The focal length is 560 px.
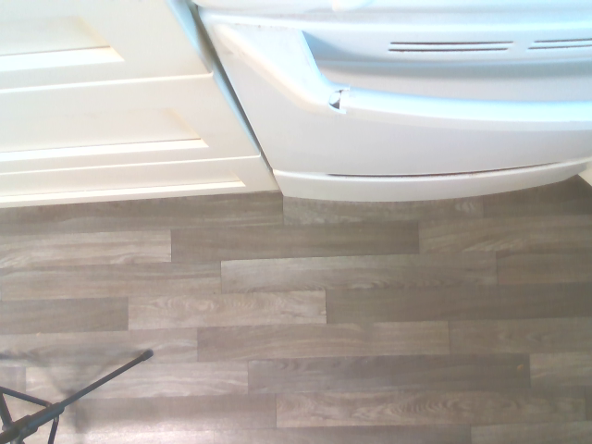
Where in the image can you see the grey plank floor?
(324, 324)

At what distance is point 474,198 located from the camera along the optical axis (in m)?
1.097
